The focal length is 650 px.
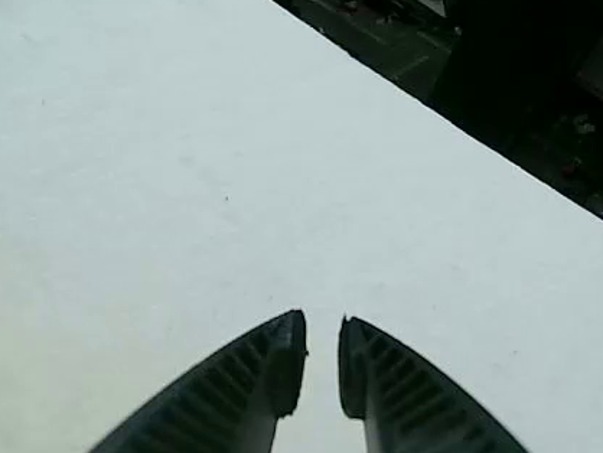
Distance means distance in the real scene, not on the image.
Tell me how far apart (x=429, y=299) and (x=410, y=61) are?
1.63 meters

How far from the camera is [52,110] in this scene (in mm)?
313

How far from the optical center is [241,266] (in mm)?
289

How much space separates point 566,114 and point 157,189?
171.4 centimetres

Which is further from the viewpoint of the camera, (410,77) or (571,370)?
(410,77)

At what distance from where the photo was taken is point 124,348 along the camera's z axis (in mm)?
244

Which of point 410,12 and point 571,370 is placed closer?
point 571,370

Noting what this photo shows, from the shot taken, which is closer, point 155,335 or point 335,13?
point 155,335

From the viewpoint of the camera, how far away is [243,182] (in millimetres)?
328

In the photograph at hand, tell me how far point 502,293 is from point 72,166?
0.22m

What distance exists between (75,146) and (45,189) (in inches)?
1.20

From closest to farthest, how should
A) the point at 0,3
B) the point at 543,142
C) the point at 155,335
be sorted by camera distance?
the point at 155,335 < the point at 0,3 < the point at 543,142

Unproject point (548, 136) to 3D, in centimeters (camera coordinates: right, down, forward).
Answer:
(68.2, -24.9, 175.6)

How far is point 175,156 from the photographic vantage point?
0.32 m

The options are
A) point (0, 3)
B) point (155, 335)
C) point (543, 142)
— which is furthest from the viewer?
point (543, 142)

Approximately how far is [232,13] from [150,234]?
21.9 cm

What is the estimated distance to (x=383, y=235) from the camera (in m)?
0.34

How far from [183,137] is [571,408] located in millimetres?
230

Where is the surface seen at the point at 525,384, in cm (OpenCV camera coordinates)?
(10.5, 7.4, 29.7)

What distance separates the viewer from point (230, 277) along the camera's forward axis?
11.12 inches

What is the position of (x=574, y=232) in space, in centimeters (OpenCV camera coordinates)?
(17.3, 0.4, 40.1)

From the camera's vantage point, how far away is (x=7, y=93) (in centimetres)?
31.1

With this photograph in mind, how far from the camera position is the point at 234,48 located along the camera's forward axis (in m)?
0.42
